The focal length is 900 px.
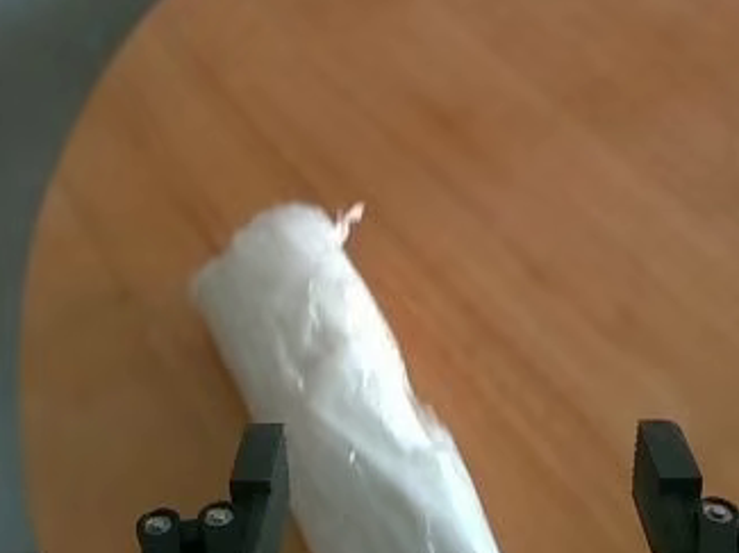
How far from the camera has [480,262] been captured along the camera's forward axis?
1.010ft

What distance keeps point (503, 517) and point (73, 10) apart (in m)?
0.379

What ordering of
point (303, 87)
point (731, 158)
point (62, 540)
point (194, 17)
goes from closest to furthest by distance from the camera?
1. point (62, 540)
2. point (731, 158)
3. point (303, 87)
4. point (194, 17)

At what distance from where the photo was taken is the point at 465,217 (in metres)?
0.320

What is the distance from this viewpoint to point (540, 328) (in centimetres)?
29.2

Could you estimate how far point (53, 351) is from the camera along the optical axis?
0.295m

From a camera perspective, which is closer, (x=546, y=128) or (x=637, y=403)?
(x=637, y=403)

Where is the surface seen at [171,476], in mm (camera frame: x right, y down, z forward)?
(-57, 58, 269)

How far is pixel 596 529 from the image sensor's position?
254 mm

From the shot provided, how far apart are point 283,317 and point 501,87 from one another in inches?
6.47

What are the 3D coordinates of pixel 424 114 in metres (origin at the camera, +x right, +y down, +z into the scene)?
(0.022, -0.065, 0.351)

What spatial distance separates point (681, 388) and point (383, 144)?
14.1 centimetres

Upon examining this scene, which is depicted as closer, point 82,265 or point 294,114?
point 82,265

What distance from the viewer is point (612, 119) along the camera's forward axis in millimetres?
345

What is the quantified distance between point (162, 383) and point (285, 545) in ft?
0.217

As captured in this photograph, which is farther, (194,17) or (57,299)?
(194,17)

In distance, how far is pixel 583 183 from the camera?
12.87 inches

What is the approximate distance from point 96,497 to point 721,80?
28.0 cm

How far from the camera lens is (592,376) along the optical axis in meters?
0.281

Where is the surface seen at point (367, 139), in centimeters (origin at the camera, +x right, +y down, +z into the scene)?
(-0.1, -5.3, 34.4)

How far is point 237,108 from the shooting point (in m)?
0.357

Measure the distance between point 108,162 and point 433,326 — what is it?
0.143 meters

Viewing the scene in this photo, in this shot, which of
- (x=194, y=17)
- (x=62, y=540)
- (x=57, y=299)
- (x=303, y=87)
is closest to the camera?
(x=62, y=540)
